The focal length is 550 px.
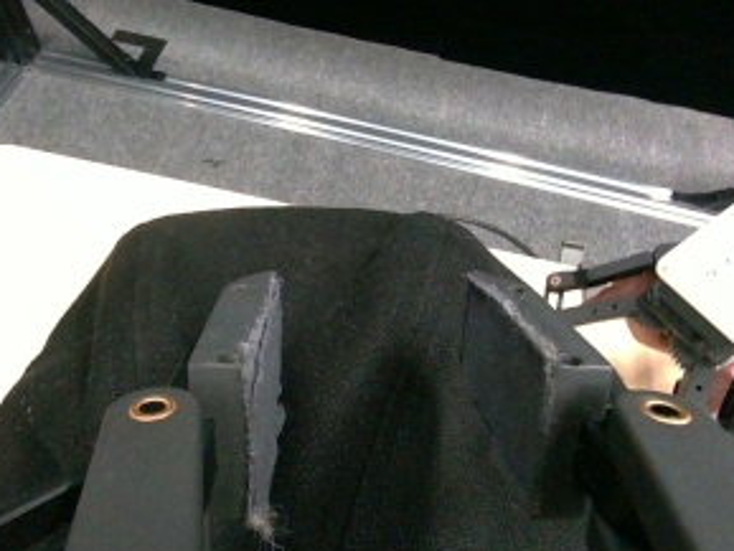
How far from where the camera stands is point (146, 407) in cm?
6.8

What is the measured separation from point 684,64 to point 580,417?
57.66 inches

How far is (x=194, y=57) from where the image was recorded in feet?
4.733

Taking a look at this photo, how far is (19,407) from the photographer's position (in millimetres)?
139

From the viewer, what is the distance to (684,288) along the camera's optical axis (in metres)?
0.255

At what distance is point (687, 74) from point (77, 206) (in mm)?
1354

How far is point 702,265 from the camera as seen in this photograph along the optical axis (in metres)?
0.249

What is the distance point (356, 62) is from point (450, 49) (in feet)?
0.865

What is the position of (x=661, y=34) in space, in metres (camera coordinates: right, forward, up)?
(0.627, 1.228, 0.516)

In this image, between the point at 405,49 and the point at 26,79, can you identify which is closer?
the point at 26,79

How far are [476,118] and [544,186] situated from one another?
0.261 m

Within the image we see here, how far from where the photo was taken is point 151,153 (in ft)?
4.178

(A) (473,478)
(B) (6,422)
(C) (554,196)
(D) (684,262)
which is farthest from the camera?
(C) (554,196)

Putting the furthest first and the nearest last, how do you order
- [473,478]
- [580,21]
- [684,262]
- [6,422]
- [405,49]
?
[405,49]
[580,21]
[684,262]
[6,422]
[473,478]

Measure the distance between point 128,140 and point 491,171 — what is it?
0.888 m

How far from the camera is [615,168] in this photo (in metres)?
1.469

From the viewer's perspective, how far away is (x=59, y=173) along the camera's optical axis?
43.6cm

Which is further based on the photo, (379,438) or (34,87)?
(34,87)

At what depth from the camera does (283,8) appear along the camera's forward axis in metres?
1.438

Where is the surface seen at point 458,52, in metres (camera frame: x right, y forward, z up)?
(0.227, 1.416, 0.564)

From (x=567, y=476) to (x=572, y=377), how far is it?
0.015 metres

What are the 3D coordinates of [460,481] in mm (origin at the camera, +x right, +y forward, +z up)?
(19, 113, -42)

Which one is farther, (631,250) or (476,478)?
(631,250)
